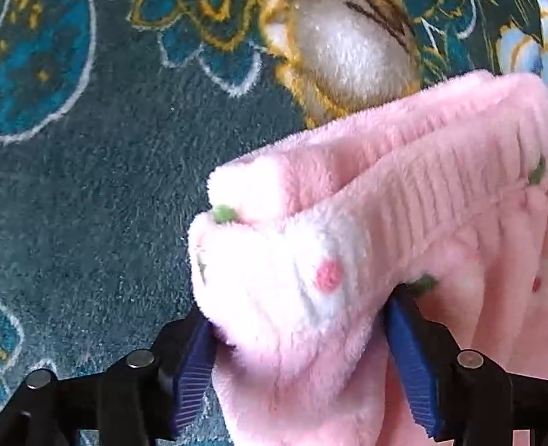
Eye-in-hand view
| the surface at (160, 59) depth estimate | 0.115 meters |
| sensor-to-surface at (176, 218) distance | 0.125 meters |
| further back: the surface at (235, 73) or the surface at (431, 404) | The surface at (235, 73) |
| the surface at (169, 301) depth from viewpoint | 0.127 meters |
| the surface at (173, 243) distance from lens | 0.125 meters |
